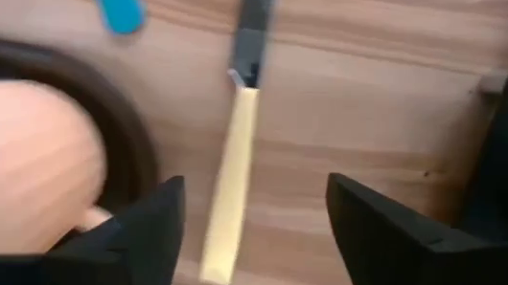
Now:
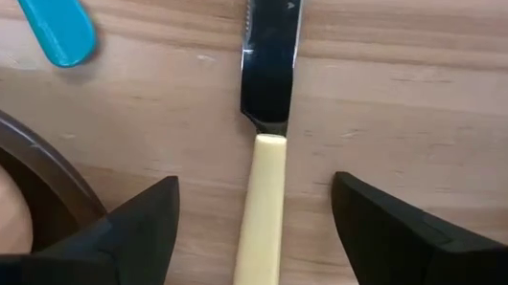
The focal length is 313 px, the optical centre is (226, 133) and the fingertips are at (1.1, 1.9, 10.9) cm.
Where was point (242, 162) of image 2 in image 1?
[224, 110]
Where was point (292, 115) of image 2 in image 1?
[263, 77]
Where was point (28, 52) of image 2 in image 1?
[95, 22]
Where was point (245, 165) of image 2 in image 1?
[226, 112]
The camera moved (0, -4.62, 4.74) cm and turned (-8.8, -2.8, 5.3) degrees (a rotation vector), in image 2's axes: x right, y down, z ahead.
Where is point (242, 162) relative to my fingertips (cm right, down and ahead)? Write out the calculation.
In image 1: (224, 110)
Lens distortion: small
Without the rotation = (224, 110) rotated by (8.8, 2.8, -5.3) degrees = (235, 60)
Shift in y = 60 - 162 = -102 px
Pixels from centre = 60 - 133 = -73 px
Depth = (focal length × move down - pixels from centre × move ahead) / shift = (313 × (-4.62) - (-73) × 4.74) / (-102) = (-1446.06 - (-346.02)) / (-102) = -1100.04 / (-102) = 10.8 cm
Right of the camera = (x - centre x) × depth / focal length = (242 - 226) × 10.8 / 313 = 0.6 cm
Down from the camera = (y - centre y) × depth / focal length = (162 - 133) × 10.8 / 313 = 1.0 cm
Offset = (right, down, depth) - fingertips = (0.6, 1.0, 10.8) - (1.1, 1.9, 10.9) = (-0.5, -0.9, -0.1) cm
Is that point where the fingertips would close? yes
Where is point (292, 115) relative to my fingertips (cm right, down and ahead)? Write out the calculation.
In image 1: (263, 77)
Lens distortion: small
Without the rotation = (263, 77) rotated by (8.8, 2.8, -5.3) degrees = (273, 21)
Shift in y = 21 - 115 = -94 px
Pixels from centre = 21 - 133 = -112 px
Depth = (focal length × move down - pixels from centre × move ahead) / shift = (313 × (-4.62) - (-112) × 4.74) / (-94) = (-1446.06 - (-530.88)) / (-94) = -915.18 / (-94) = 9.7 cm
Right of the camera = (x - centre x) × depth / focal length = (292 - 226) × 9.7 / 313 = 2.0 cm
Down from the camera = (y - centre y) × depth / focal length = (115 - 133) × 9.7 / 313 = -0.6 cm
Offset = (right, down, depth) - fingertips = (2.0, -0.6, 9.7) - (1.1, 1.9, 10.9) = (0.9, -2.5, -1.2) cm
Is that point where the fingertips would close? no
